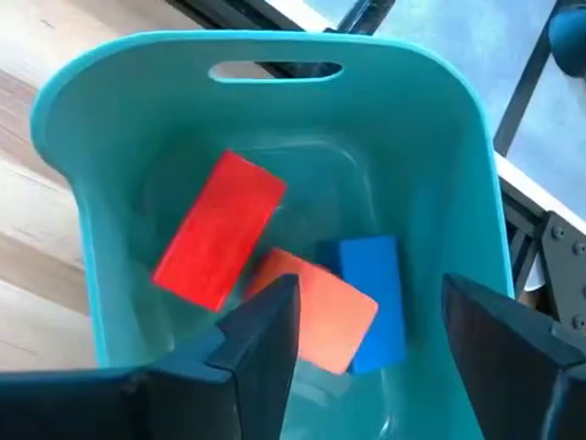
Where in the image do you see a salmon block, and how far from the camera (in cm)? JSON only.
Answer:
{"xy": [321, 315], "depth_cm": 16.3}

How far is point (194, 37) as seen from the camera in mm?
111

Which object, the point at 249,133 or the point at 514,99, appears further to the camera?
the point at 514,99

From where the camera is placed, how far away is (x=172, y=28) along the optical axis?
0.20m

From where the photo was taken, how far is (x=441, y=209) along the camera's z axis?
0.544 feet

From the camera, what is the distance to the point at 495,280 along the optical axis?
14.5 centimetres

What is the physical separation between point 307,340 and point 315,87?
0.10m

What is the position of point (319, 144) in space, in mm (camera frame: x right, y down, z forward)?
(14, -39, 208)

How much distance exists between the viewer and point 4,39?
0.592 feet

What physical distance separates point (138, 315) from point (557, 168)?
1.51 m

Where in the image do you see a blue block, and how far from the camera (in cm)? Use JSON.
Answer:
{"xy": [370, 293], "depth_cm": 18.3}

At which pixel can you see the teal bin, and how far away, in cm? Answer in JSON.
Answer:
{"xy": [484, 182], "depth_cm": 14.5}

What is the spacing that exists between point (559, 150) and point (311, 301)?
1.50 metres

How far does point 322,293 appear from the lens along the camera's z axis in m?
0.16

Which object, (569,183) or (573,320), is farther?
(569,183)

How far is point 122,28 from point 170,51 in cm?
9.7

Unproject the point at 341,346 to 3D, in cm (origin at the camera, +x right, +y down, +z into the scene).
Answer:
(2.0, 5.3, 16.5)

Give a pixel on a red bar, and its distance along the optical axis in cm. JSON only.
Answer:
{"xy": [220, 229], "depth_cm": 16.2}

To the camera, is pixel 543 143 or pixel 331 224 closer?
pixel 331 224

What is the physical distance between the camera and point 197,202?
159 mm

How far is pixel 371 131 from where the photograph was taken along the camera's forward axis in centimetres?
18.9
